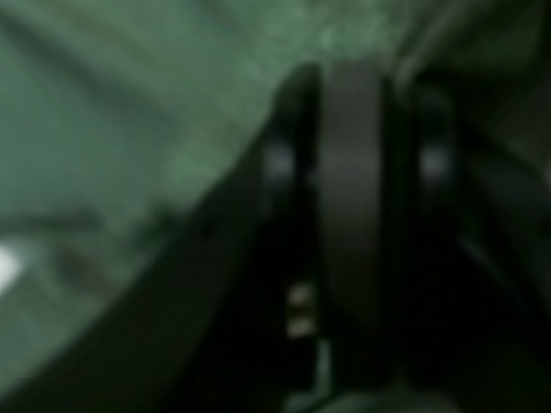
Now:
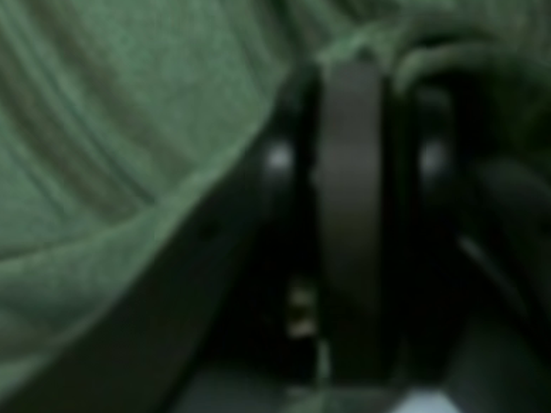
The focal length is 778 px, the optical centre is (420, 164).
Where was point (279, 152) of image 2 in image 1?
on the gripper
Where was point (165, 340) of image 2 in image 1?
on the gripper
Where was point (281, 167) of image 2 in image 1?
on the gripper
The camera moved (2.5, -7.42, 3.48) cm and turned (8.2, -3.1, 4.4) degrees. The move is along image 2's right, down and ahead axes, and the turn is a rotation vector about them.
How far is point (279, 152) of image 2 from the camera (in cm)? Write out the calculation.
Same point in image 1: it moves with the camera, so can't triangulate
Depth by eye ~ 9.3 cm
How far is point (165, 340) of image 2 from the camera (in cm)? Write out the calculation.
Same point in image 1: it moves with the camera, so can't triangulate
Depth by eye ~ 6.9 cm
